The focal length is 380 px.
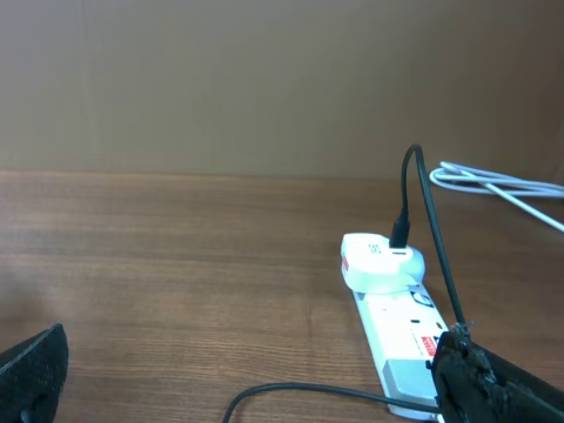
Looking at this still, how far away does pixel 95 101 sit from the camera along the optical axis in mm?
549

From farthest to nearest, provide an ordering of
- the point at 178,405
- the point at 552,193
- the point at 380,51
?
the point at 552,193, the point at 380,51, the point at 178,405

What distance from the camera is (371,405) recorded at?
11.07 inches

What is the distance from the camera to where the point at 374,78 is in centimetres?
57.1

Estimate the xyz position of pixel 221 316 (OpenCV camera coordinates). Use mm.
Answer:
(-56, 96, 346)

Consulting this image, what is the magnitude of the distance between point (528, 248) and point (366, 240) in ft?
0.840

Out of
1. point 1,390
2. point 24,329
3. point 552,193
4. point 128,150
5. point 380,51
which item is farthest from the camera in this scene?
point 552,193

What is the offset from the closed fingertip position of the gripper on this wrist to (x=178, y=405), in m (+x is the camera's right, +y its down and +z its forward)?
(-0.066, 0.103, 0.169)

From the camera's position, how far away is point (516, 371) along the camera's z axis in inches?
2.96

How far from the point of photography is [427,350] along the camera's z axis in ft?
0.984

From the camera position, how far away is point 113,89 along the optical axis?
54.4 centimetres

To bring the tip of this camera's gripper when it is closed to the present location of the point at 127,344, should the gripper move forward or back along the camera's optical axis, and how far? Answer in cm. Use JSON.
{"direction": "forward", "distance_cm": 21.2}

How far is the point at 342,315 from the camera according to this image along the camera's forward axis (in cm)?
36.1

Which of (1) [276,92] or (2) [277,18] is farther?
(1) [276,92]

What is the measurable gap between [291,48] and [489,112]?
32.3 centimetres

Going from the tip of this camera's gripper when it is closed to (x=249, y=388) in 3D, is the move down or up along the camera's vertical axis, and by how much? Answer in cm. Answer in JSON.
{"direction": "down", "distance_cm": 9.8}

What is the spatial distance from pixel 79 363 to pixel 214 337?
108 mm

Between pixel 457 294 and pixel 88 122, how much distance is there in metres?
0.550

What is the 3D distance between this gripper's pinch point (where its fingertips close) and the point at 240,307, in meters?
0.273

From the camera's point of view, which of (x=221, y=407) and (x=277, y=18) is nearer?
(x=221, y=407)

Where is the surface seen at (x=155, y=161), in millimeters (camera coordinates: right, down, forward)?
(-206, -81, 605)

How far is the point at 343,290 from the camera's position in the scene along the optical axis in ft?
1.295

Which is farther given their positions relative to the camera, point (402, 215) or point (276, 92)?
point (276, 92)

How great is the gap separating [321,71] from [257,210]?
0.225 m

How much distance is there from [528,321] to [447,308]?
2.89 inches

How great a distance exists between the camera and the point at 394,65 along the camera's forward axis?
22.22 inches

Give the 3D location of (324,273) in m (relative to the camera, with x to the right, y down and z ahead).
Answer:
(0.045, 0.067, 0.418)
